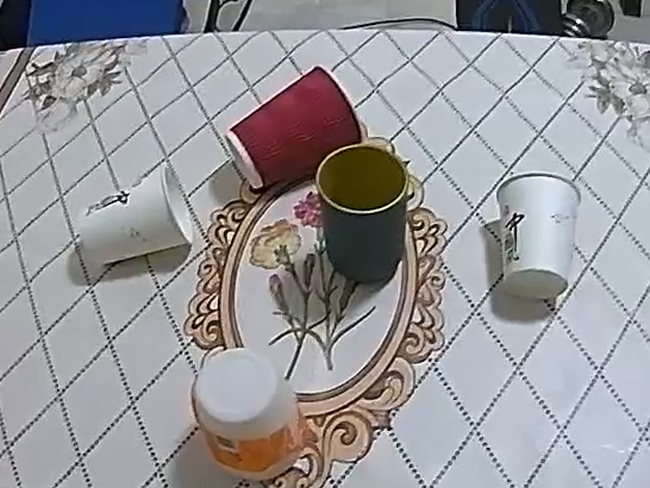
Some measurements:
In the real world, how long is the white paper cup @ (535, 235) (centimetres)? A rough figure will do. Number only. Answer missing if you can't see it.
11
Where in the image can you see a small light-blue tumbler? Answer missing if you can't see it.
missing
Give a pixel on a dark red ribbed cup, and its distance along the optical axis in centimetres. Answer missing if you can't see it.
(291, 124), 66 centimeters
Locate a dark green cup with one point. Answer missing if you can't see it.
(362, 213)
